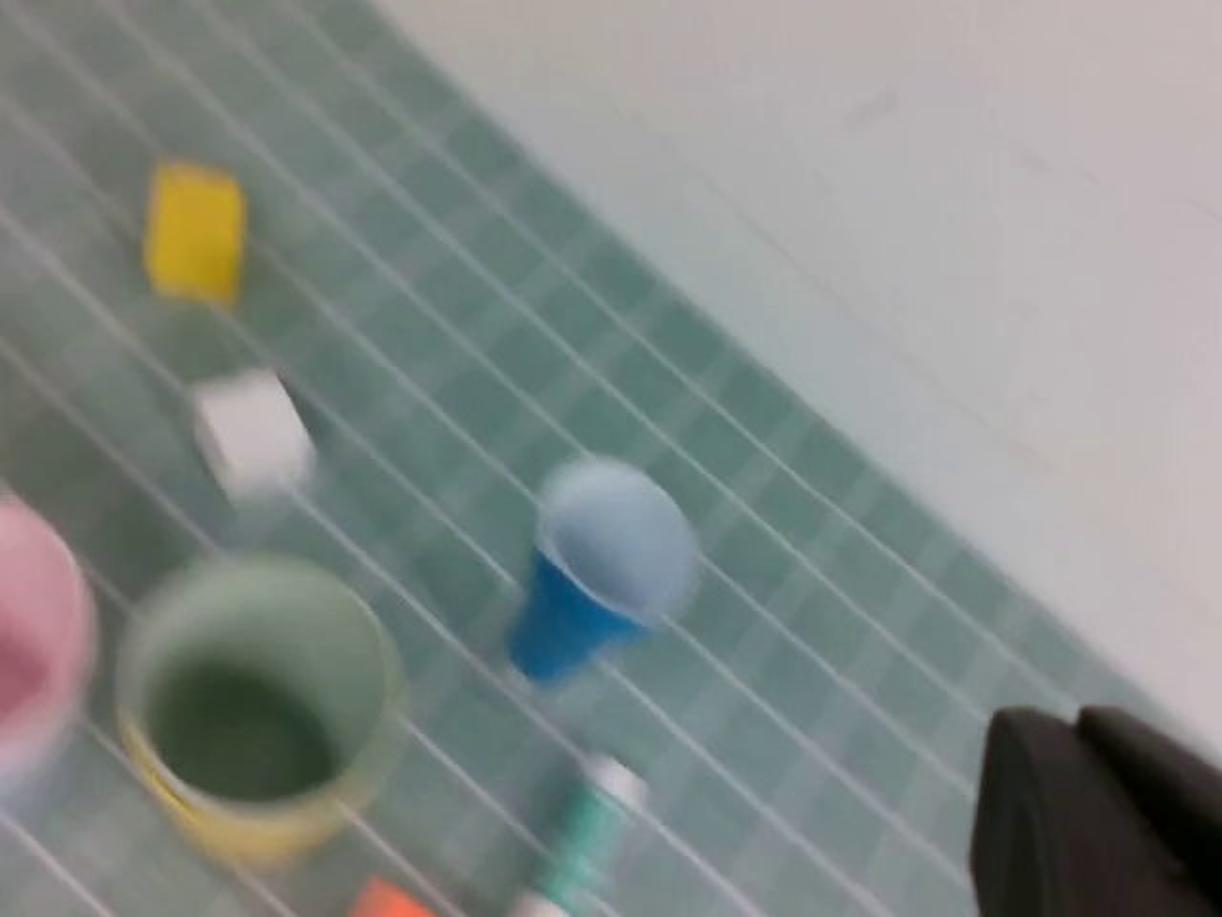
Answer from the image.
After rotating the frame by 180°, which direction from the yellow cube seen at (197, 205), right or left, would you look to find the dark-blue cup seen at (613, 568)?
left

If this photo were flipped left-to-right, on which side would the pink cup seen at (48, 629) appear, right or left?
right

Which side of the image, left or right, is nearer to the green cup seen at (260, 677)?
left

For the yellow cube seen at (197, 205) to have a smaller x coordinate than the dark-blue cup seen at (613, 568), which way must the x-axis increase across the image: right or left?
right

